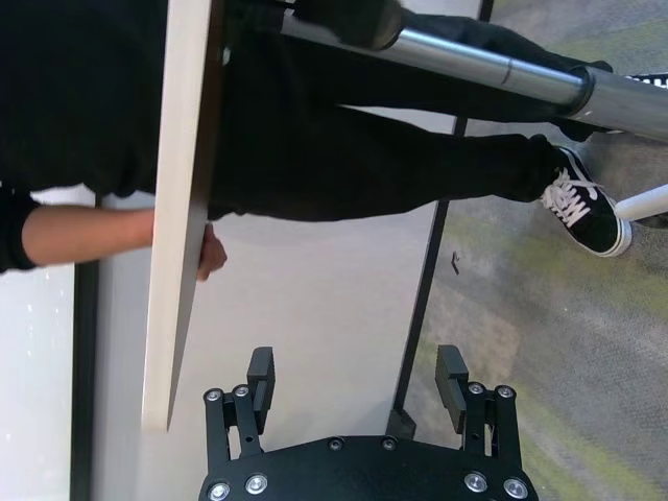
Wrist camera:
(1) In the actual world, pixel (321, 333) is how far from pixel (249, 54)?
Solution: approx. 956 mm
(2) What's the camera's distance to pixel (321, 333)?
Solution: approx. 1317 mm
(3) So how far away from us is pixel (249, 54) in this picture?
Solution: approx. 507 mm
